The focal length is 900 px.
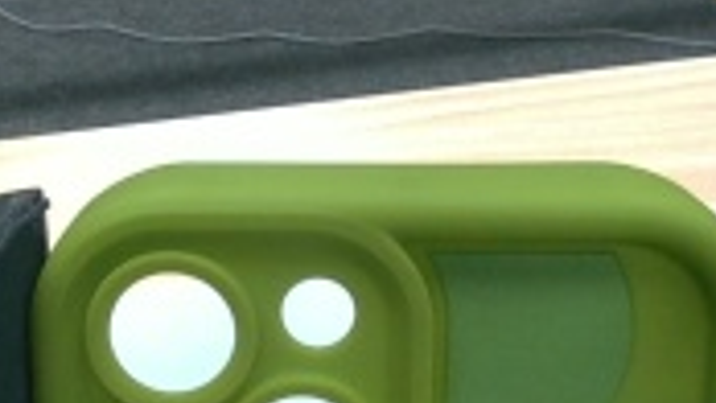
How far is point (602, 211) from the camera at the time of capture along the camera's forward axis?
8.1 centimetres

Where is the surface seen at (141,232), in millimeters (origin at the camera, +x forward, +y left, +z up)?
(79, 19, -3)

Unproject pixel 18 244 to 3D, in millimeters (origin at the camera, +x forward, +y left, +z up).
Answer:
(84, 32, -4)

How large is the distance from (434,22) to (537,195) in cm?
142.3

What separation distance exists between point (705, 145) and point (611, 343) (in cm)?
30.8

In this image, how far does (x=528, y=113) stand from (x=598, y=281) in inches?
11.79

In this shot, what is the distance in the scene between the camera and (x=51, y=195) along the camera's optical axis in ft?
1.088

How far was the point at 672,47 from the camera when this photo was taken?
4.757ft

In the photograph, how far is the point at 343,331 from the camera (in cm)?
8.0

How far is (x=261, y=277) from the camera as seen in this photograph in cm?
8.0

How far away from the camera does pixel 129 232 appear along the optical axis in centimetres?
7.9

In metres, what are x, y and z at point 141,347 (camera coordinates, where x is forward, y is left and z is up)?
(0.079, 0.019, -0.013)

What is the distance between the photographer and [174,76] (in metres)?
1.365

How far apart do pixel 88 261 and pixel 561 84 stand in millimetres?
334

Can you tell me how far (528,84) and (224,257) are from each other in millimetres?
324

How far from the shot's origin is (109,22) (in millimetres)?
1448

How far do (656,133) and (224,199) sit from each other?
32.1cm

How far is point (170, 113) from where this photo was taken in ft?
4.298
